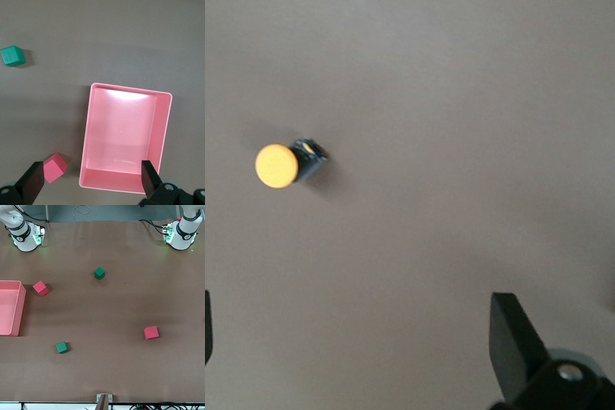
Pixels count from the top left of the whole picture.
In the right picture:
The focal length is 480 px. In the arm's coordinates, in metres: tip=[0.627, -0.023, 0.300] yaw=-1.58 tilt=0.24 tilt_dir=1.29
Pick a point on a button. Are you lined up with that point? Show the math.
Button: at (288, 164)
Going straight down, the gripper lands at: (442, 194)
Offset right in the image ~ -0.125 m
Offset up in the image ~ 0.036 m
Image right, in the arm's axes = (cos(yaw), sin(yaw)) = (cos(-1.58), sin(-1.58)) = (-0.009, -1.000)
Image up, in the arm's axes = (-sin(yaw), cos(yaw)) = (1.000, -0.009)
Move = offset right * image right + offset up * image up = -0.125 * (-0.009, -1.000) + 0.036 * (1.000, -0.009) = (0.037, 0.125) m
Target = tip + move = (0.627, -0.023) + (0.037, 0.125) = (0.664, 0.102) m
Length of the move = sqrt(0.037**2 + 0.125**2) = 0.130 m
Lined up (within 0.02 m)? 0.130 >= 0.02, so no
